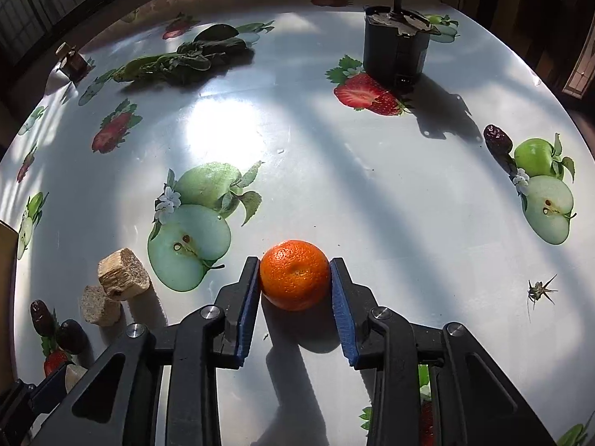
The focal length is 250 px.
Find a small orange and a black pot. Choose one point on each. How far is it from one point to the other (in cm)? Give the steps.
Small orange: at (295, 274), depth ~ 10.4 cm
Black pot: at (397, 46), depth ~ 16.1 cm
Offset in the image plane ~ 17.3 cm
Depth offset = 16.1 - 10.4 = 5.7 cm
Straight-line distance = sqrt(offset in the image plane**2 + depth offset**2) = sqrt(17.3**2 + 5.7**2) = 18.2 cm
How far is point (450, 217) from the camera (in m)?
0.134
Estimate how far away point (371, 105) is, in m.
0.185
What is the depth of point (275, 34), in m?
0.268
